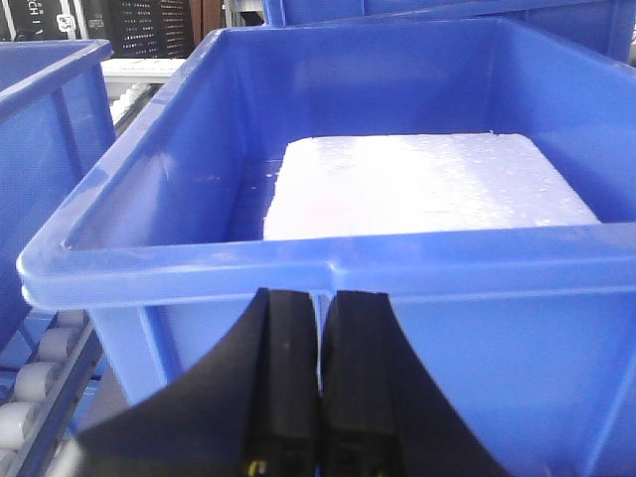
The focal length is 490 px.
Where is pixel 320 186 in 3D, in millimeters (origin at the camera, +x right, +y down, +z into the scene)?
(12, -25, 421)

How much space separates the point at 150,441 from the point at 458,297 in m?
0.134

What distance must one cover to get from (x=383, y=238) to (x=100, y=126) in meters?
0.448

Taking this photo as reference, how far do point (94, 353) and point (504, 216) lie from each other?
1.102ft

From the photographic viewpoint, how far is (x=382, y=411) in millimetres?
78

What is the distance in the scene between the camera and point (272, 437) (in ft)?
0.242

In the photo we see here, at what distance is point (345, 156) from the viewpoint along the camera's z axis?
0.476 meters

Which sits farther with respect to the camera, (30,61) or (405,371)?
(30,61)

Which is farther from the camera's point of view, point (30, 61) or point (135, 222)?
point (30, 61)

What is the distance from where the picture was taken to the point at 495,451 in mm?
247

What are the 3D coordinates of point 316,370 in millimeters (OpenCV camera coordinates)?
(2, 29, 91)

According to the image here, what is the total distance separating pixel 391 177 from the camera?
1.408ft

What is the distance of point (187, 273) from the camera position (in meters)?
0.174

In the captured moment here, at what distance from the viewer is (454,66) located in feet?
1.960

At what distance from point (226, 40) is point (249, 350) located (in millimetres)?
555

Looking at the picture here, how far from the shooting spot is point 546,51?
0.469 meters

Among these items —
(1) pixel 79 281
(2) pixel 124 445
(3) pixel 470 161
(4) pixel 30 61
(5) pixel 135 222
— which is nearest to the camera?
(2) pixel 124 445
